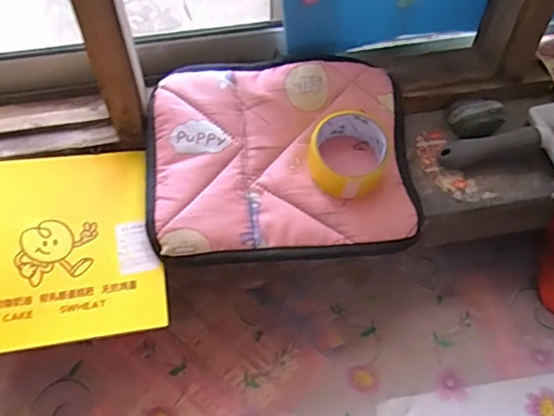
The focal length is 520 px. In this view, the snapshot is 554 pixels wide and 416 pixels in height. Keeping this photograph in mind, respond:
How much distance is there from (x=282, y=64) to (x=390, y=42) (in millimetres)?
183

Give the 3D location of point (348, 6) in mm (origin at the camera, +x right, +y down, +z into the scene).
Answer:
(90, -252, 644)

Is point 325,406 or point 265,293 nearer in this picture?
point 325,406

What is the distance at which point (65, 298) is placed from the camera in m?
0.518

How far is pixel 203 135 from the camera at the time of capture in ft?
1.932

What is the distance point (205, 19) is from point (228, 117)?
0.174 m

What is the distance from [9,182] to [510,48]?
0.610 m

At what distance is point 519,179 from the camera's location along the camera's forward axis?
61.1 centimetres

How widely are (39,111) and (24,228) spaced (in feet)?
0.560

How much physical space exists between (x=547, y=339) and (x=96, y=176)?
1.897ft

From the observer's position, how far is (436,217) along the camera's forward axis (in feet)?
1.932

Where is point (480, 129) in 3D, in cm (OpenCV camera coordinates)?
(25.0, -9.6, 63.4)

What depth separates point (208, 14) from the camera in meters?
0.692

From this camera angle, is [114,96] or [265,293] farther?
[265,293]

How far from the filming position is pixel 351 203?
577 millimetres

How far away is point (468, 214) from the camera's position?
1.972ft

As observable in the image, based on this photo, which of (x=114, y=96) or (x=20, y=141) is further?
(x=20, y=141)

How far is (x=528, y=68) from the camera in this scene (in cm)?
67.8

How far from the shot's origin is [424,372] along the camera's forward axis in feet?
2.020

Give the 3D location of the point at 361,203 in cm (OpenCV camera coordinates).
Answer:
(9.5, -0.5, 57.8)

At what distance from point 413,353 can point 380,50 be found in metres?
0.411
